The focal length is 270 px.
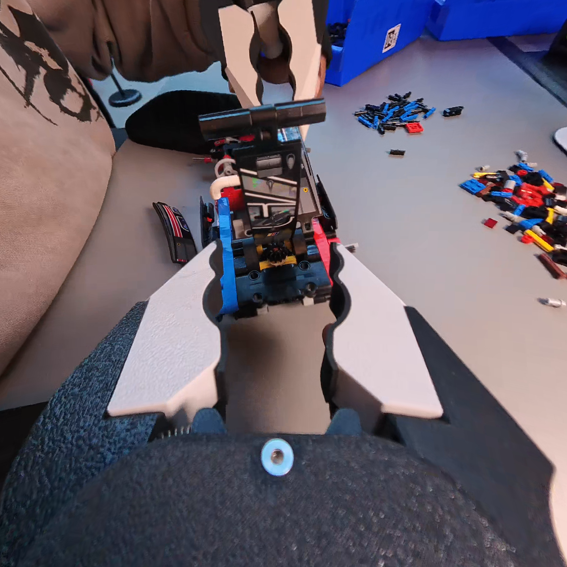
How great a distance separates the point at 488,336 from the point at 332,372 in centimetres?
17.0

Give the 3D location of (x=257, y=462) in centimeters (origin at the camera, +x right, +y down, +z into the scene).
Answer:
(-0.5, 3.2, 5.1)

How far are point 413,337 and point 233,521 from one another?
0.063 metres

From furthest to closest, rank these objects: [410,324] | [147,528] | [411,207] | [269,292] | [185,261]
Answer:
[411,207] > [185,261] > [269,292] > [410,324] > [147,528]

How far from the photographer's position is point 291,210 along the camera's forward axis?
14.1 cm

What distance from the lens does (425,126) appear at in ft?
1.088

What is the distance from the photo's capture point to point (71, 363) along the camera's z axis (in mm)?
194

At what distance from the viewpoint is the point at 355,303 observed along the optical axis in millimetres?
93

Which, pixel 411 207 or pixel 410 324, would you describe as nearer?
pixel 410 324

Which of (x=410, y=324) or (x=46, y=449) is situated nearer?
(x=46, y=449)

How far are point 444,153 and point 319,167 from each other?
143 mm

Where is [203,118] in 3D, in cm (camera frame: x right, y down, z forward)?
(-3.2, -6.7, 10.5)

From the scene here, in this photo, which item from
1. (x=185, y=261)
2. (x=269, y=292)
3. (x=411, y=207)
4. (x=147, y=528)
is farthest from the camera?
(x=411, y=207)

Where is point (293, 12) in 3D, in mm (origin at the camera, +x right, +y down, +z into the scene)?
(7, -193, 181)

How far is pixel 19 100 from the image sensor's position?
208 millimetres

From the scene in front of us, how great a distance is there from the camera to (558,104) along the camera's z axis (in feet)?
1.117

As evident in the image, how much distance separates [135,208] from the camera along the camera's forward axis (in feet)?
0.916

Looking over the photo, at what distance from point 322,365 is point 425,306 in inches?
3.57

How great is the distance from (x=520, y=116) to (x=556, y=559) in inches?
18.14

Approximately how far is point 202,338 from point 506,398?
18.8 centimetres

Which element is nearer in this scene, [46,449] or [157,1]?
[46,449]

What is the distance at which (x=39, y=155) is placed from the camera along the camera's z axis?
0.216 metres

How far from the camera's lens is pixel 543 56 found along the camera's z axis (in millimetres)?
419
